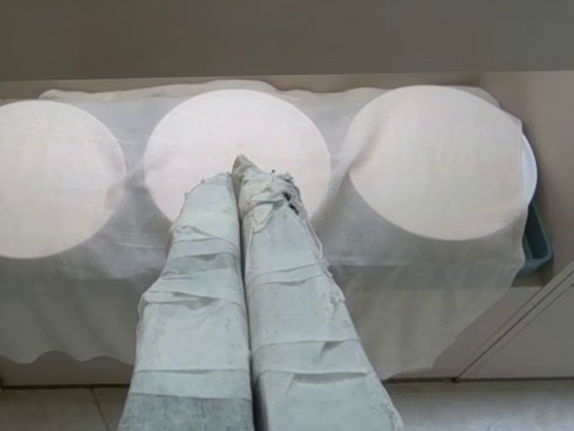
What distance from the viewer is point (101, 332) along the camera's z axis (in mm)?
832

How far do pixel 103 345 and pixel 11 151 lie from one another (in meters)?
0.30

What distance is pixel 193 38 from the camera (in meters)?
0.42

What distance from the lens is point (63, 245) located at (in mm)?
721

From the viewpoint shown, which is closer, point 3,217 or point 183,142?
point 3,217

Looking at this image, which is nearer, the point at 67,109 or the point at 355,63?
the point at 355,63

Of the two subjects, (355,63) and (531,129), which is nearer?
(355,63)

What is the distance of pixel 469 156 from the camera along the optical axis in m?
0.86

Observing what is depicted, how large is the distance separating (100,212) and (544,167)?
56.8 centimetres

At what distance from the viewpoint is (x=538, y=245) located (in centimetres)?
84.0

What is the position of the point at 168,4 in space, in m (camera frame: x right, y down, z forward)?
(-0.077, -0.134, 0.392)

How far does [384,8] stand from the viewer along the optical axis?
42.0 cm

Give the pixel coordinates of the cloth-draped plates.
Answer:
(233, 153)

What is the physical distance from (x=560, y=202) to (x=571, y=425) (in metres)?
0.56

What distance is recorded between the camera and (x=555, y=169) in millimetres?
835

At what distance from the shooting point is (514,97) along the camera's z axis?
0.91 m

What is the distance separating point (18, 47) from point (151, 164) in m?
0.39

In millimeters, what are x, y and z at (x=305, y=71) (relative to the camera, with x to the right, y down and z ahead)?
(11, -106, 473)
